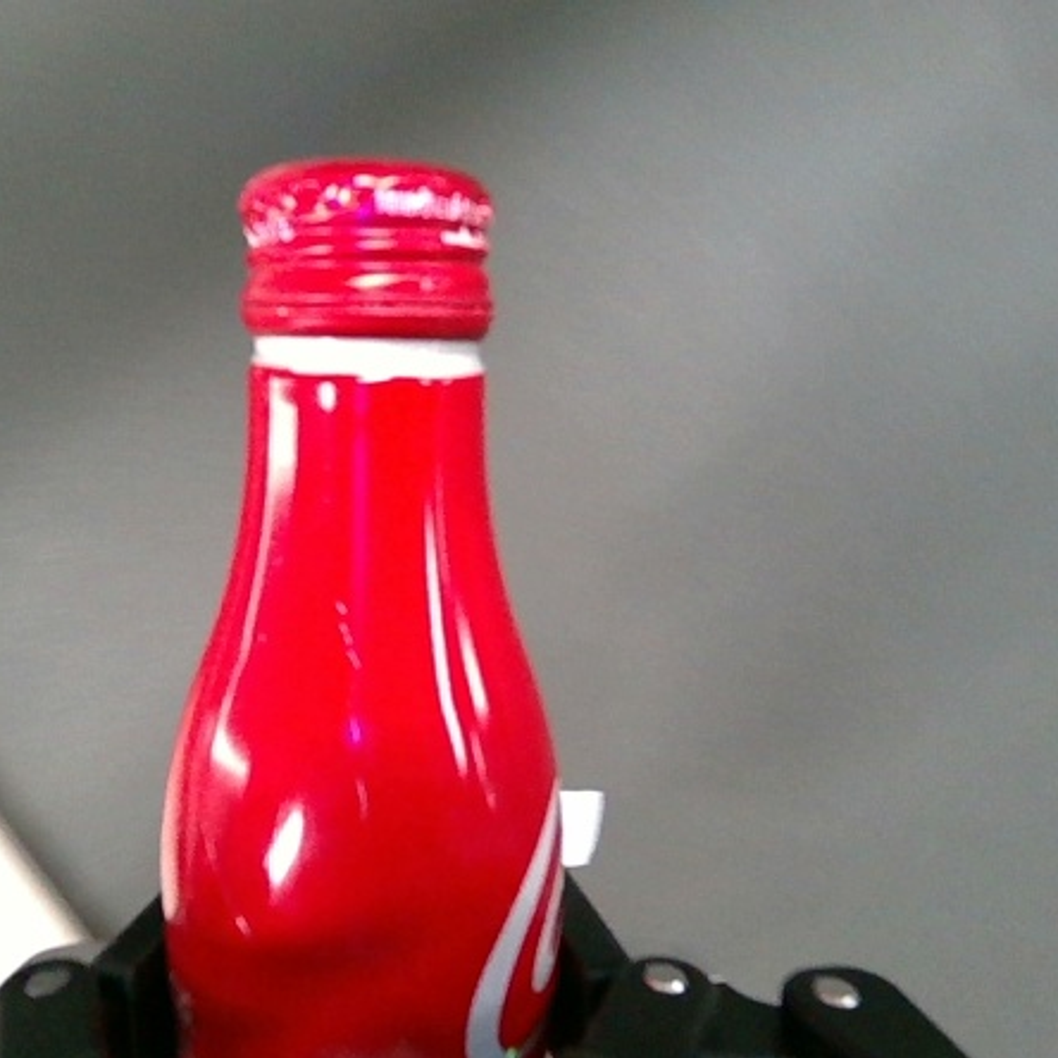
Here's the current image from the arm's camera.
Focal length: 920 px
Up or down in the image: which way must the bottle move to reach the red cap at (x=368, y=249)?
up
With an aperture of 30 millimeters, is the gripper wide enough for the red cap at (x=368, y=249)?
Yes
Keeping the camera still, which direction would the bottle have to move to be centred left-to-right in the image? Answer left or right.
right
